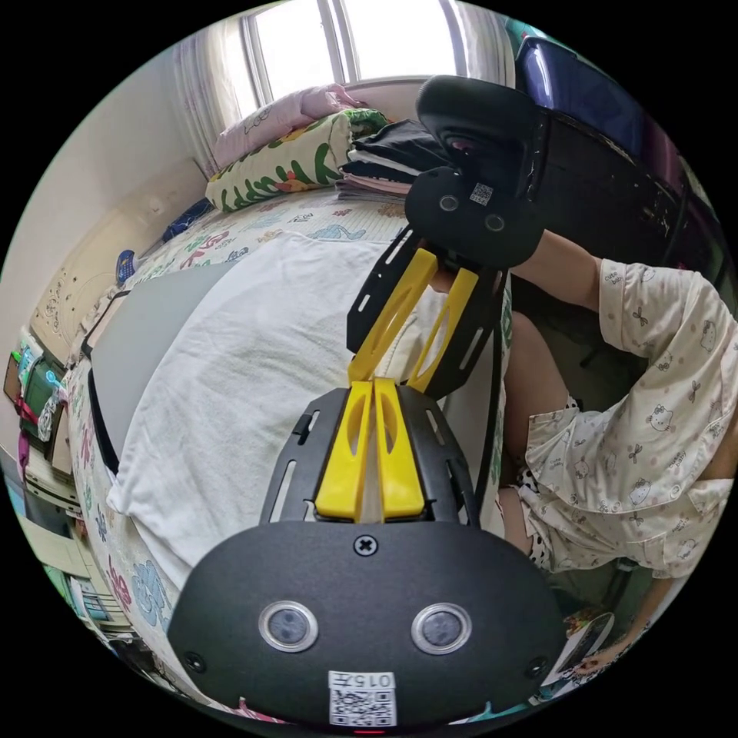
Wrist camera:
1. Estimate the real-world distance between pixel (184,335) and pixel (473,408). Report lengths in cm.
about 39.8 cm
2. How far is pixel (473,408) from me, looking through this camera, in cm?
about 18.8 cm
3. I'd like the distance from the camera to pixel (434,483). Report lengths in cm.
about 6.7 cm
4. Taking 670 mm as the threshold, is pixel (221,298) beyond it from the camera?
no
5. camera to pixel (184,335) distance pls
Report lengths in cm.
about 25.1 cm
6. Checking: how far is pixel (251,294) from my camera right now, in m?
about 0.269 m
